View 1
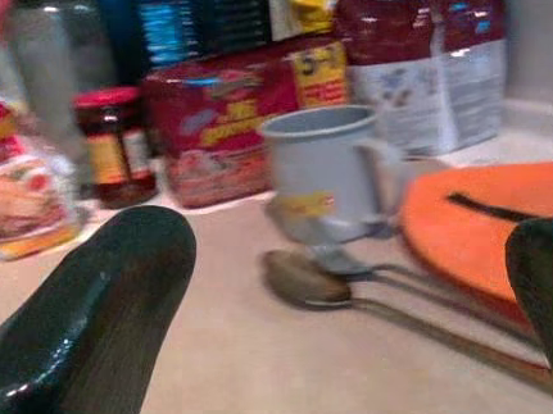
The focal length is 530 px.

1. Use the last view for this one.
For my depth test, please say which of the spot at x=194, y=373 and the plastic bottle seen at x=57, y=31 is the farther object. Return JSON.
{"value": "plastic bottle seen at x=57, y=31"}
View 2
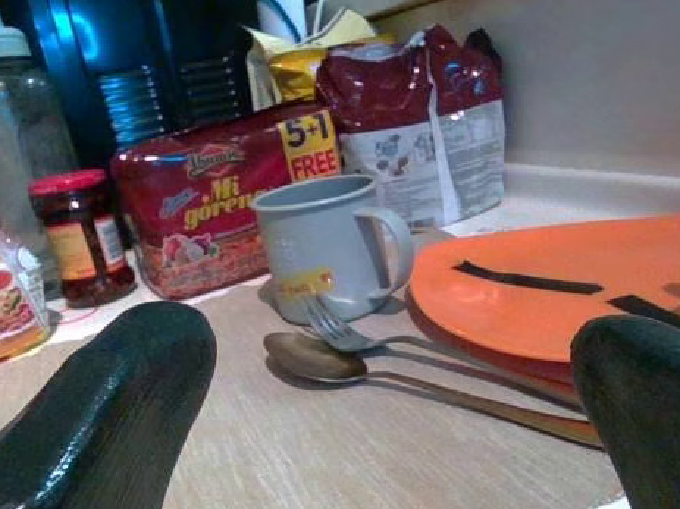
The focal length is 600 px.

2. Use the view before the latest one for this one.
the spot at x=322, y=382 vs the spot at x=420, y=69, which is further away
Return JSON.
{"value": "spot at x=420, y=69"}
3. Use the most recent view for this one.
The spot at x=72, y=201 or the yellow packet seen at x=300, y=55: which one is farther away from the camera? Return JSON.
{"value": "yellow packet seen at x=300, y=55"}
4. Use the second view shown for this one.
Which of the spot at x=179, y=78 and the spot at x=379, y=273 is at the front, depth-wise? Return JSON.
{"value": "spot at x=379, y=273"}
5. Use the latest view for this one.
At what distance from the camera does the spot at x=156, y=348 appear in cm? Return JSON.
{"value_cm": 7.9}
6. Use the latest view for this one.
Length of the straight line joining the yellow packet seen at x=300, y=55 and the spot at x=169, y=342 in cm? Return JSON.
{"value_cm": 55.3}
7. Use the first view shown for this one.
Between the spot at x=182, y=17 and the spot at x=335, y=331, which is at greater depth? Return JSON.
{"value": "spot at x=182, y=17"}
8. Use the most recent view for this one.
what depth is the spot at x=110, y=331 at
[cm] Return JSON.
{"value_cm": 8.0}
